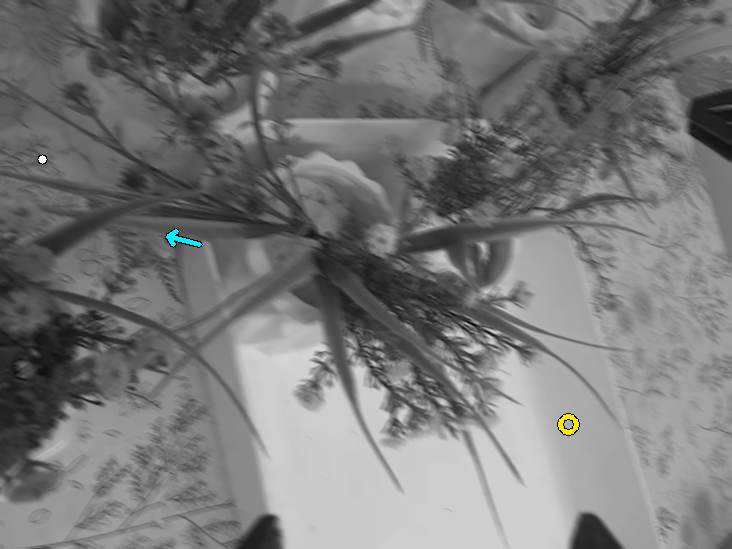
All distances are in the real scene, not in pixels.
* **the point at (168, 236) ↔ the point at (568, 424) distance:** 31 centimeters.
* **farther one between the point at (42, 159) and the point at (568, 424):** The point at (568, 424).
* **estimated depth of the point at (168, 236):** 18 centimeters.
